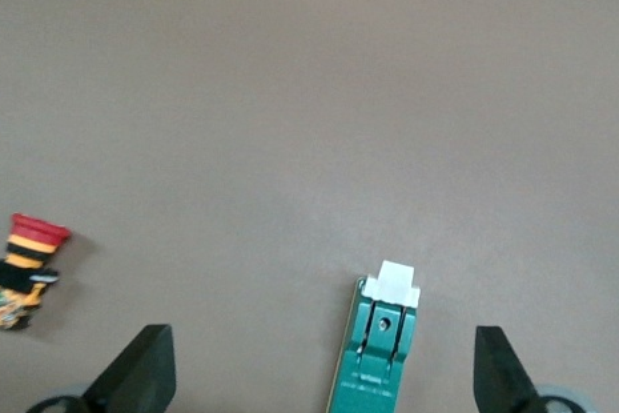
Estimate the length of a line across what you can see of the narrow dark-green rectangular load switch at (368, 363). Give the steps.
Physical size ≈ 4.4 cm
Edge pixels: (340, 357), (402, 372)
Apparent size = sqrt((402 - 340)^2 + (372 - 357)^2) = 64 px
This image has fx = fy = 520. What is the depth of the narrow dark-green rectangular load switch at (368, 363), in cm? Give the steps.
Depth = focal length * physical size / apparent size = 520 * 4.4 / 64 = 35.8 cm
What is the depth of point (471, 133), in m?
0.447
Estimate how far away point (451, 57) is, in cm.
46.6
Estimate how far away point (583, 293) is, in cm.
41.7
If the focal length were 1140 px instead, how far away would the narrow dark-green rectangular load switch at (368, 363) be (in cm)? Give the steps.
Depth = focal length * physical size / apparent size = 1140 * 4.4 / 64 = 78.4 cm
